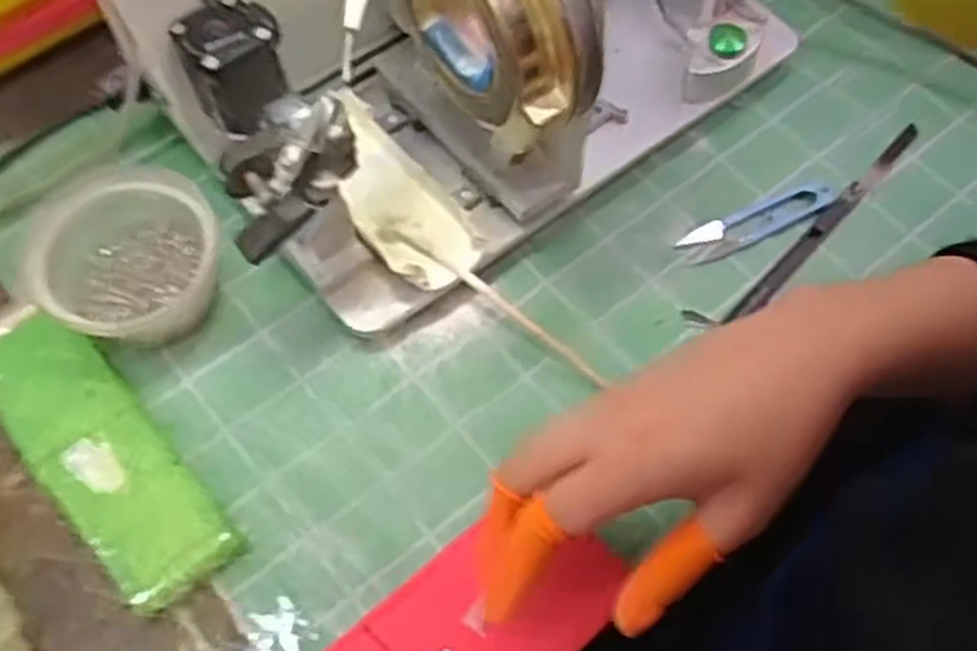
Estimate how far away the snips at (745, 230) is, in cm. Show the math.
Opposite edges: (683, 254), (833, 193)
Actual size ≈ 9.8 cm
Size in pixels = √((833 − 683)² + (254 − 193)²) = 162 px
Focal length ≈ 960 px
Distance = focal length × actual size / size in pixels = 960 × 9.8 / 162 = 58.1 cm
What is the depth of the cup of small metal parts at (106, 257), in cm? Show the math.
Opposite edges: (20, 257), (219, 257)
Actual size ≈ 10.7 cm
Size in pixels = 219 − 20 = 199 px
Distance = focal length × actual size / size in pixels = 960 × 10.7 / 199 = 51.6 cm
